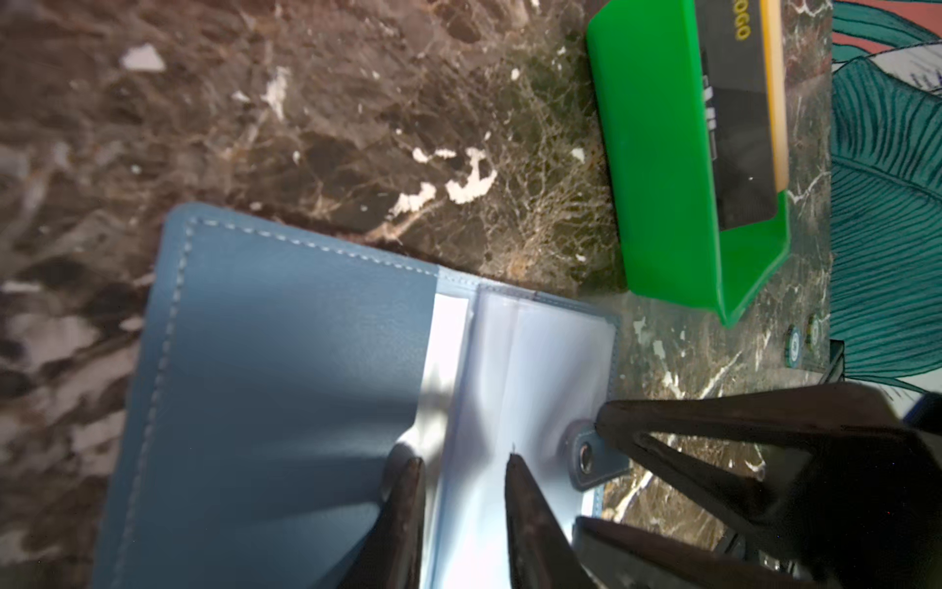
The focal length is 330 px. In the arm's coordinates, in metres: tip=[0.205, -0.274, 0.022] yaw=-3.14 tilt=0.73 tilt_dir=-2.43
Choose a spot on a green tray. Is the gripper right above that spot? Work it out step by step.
Green tray: pixel (692, 264)
Going straight down, the gripper lands at: (442, 462)
Offset right in the image ~ 0.093 m
Offset up in the image ~ 0.057 m
Image right, in the arm's axes = (cos(yaw), sin(yaw)) = (cos(-3.14), sin(-3.14)) = (-1.000, -0.002)
Image up, in the arm's axes = (-sin(yaw), cos(yaw)) = (0.002, -1.000)
Move = offset right * image right + offset up * image up = 0.093 * (-1.000, -0.002) + 0.057 * (0.002, -1.000) = (-0.093, -0.057) m
Target = tip + move = (0.205, -0.274) + (-0.093, -0.057) = (0.112, -0.331) m
Length of the move = sqrt((-0.093)**2 + (-0.057)**2) = 0.109 m
Lined up (within 0.02 m)? 0.109 >= 0.02, so no
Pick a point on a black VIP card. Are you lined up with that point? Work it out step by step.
Black VIP card: pixel (727, 19)
Going straight down, the gripper lands at: (442, 462)
Offset right in the image ~ 0.099 m
Offset up in the image ~ 0.141 m
Image right, in the arm's axes = (cos(yaw), sin(yaw)) = (cos(-3.14), sin(-3.14)) = (-1.000, -0.002)
Image up, in the arm's axes = (-sin(yaw), cos(yaw)) = (0.002, -1.000)
Move = offset right * image right + offset up * image up = 0.099 * (-1.000, -0.002) + 0.141 * (0.002, -1.000) = (-0.099, -0.141) m
Target = tip + move = (0.205, -0.274) + (-0.099, -0.141) = (0.106, -0.415) m
Length of the move = sqrt((-0.099)**2 + (-0.141)**2) = 0.172 m
Lined up (within 0.02 m)? 0.172 >= 0.02, so no
